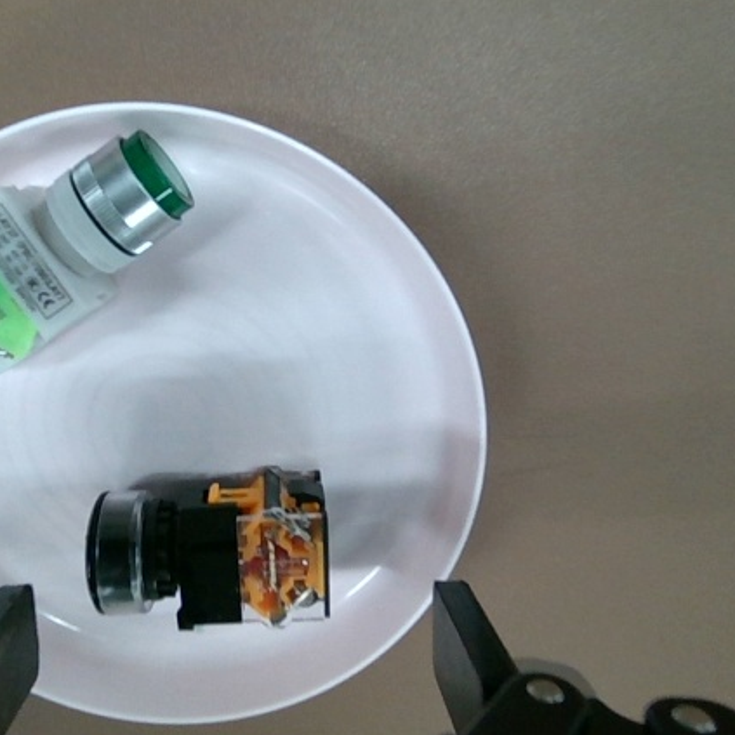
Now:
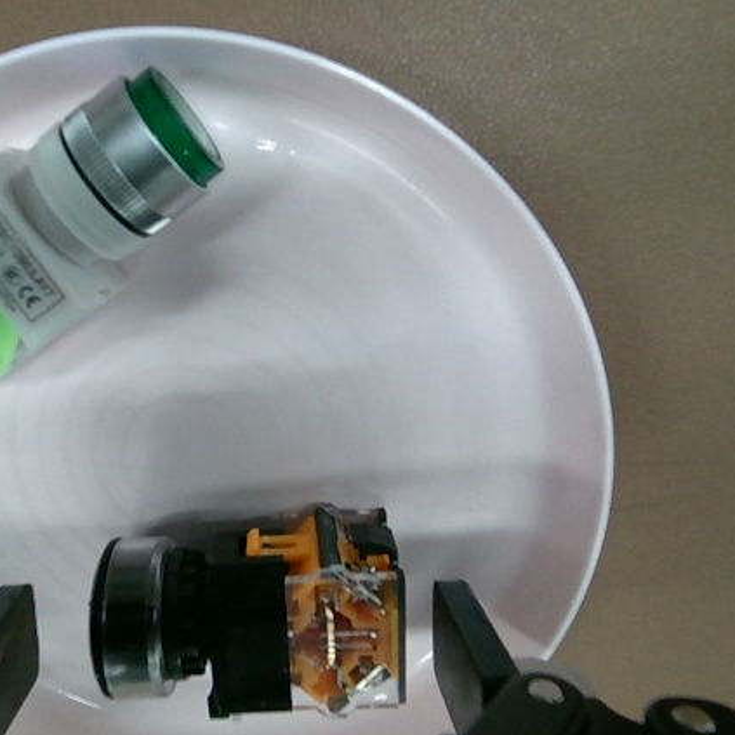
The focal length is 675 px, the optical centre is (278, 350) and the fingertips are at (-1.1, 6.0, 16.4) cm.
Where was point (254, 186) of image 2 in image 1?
[217, 217]
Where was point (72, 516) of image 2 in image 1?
[70, 475]
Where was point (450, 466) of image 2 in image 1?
[369, 435]
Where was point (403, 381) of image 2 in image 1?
[333, 368]
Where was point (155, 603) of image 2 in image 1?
[137, 541]
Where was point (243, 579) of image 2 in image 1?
[205, 520]
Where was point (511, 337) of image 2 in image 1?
[414, 336]
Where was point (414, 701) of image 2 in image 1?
[336, 615]
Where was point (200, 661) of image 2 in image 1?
[172, 584]
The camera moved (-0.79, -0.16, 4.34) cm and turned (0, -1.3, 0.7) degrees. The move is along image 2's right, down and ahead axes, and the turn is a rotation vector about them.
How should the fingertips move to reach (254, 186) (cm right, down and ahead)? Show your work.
In image 1: (217, 217)
Lens distortion: small
Without the rotation = (217, 217) rotated by (0, 1.3, -0.7) degrees = (231, 218)
Shift in y = 218 - 186 = 32 px
Pixels from centre = 218 - 350 = -132 px
Depth = (focal length · move down - pixels from centre · move ahead) / shift = (675 · (-0.16) - (-132) · 4.34) / 32 = (-108 - (-572.88)) / 32 = 464.88 / 32 = 14.5 cm
Right of the camera = (x - centre x) · depth / focal length = (254 - 278) · 14.5 / 675 = -0.5 cm
Down from the camera = (y - centre y) · depth / focal length = (186 - 350) · 14.5 / 675 = -3.5 cm
Offset = (right, down, depth) - fingertips = (-0.5, -3.5, 14.5) - (-1.1, 6.0, 16.4) = (0.6, -9.5, -1.9) cm
If I closed now, would that point be between the fingertips? no
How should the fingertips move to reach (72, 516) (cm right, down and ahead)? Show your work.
In image 1: (70, 475)
Lens distortion: small
Without the rotation = (70, 475) rotated by (0, 1.3, -0.7) degrees = (88, 477)
Shift in y = 477 - 516 = -39 px
Pixels from centre = 477 - 350 = 127 px
Depth = (focal length · move down - pixels from centre · move ahead) / shift = (675 · (-0.16) - 127 · 4.34) / (-39) = (-108 - 551.18) / (-39) = -659.18 / (-39) = 16.9 cm
Right of the camera = (x - centre x) · depth / focal length = (72 - 278) · 16.9 / 675 = -5.2 cm
Down from the camera = (y - centre y) · depth / focal length = (516 - 350) · 16.9 / 675 = 4.2 cm
Offset = (right, down, depth) - fingertips = (-5.2, 4.2, 16.9) - (-1.1, 6.0, 16.4) = (-4.1, -1.8, 0.5) cm
If I closed now, would that point be between the fingertips? maybe
